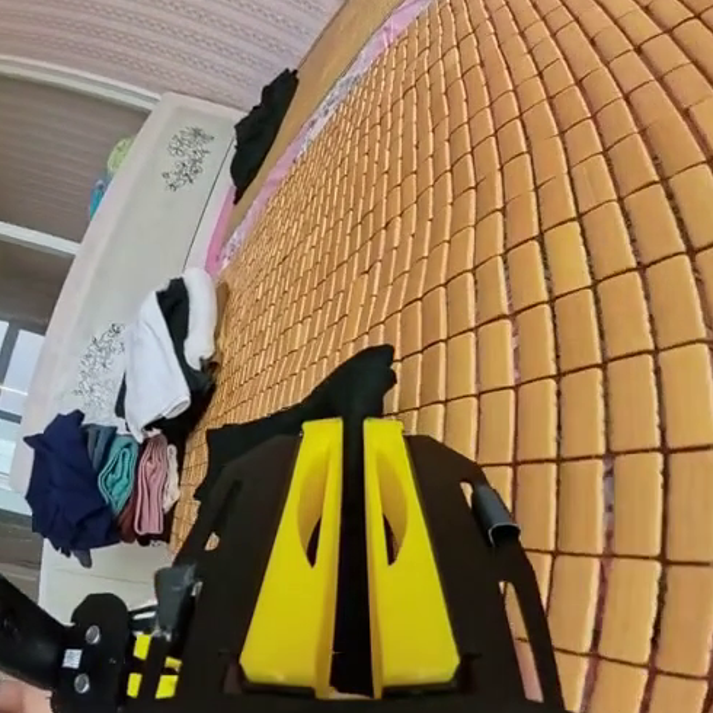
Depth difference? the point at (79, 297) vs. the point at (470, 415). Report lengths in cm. 104 cm.
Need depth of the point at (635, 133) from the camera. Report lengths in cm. 16 cm.
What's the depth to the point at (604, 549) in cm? 12 cm.
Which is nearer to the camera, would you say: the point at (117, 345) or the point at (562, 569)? The point at (562, 569).
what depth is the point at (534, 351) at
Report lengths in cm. 18 cm.
